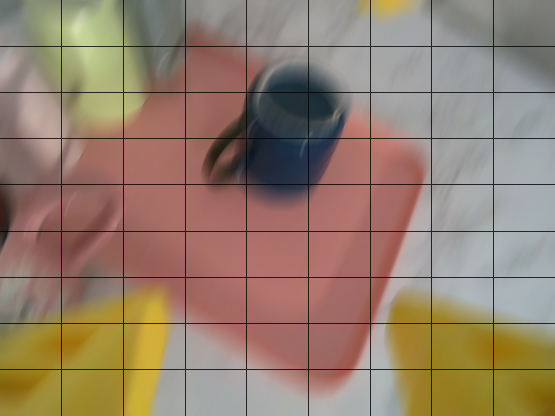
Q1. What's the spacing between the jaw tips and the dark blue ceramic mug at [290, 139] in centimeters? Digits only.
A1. 17.6

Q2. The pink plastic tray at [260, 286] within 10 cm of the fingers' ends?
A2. No

